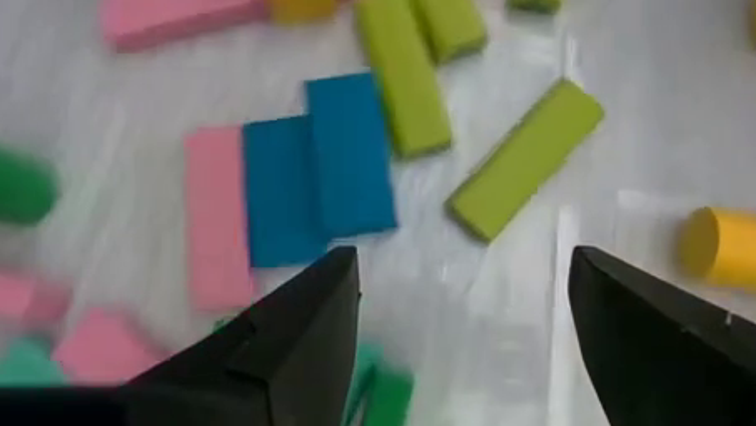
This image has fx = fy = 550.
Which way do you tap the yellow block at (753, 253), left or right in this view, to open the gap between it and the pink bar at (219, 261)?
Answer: right
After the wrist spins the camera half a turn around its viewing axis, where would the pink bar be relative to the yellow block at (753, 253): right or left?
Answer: right
